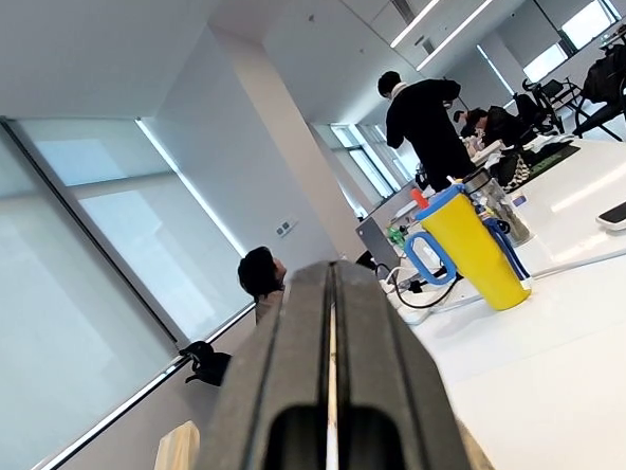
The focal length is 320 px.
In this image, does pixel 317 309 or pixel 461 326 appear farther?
pixel 461 326

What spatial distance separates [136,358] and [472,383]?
1.92 metres

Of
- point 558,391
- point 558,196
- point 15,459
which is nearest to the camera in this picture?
point 558,391

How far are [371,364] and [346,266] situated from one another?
0.03 meters

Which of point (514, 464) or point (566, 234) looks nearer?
point (514, 464)

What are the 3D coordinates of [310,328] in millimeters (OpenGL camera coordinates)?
(-1, -20, -69)

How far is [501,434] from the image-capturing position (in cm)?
29.6

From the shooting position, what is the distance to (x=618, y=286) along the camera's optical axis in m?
0.37

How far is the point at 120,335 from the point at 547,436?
205.4cm

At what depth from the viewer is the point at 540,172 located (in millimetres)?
1080

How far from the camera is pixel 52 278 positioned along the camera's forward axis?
1.74 meters

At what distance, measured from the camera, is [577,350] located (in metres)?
0.33

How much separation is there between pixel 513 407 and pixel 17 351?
6.500ft

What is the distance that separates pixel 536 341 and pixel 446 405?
0.42 metres

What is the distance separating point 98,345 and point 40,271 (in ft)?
1.61

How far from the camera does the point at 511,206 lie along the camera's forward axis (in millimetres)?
672

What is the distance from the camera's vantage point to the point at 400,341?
2.57 inches

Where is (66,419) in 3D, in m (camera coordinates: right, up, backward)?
(-1.136, -0.850, -1.450)

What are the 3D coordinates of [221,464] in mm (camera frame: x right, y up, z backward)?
(-14, -36, -48)

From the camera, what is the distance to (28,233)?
178.4cm

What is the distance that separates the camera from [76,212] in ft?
6.62

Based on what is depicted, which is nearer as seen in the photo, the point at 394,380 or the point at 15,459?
the point at 394,380

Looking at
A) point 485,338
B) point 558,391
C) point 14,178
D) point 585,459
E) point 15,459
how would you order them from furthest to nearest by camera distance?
1. point 14,178
2. point 15,459
3. point 485,338
4. point 558,391
5. point 585,459
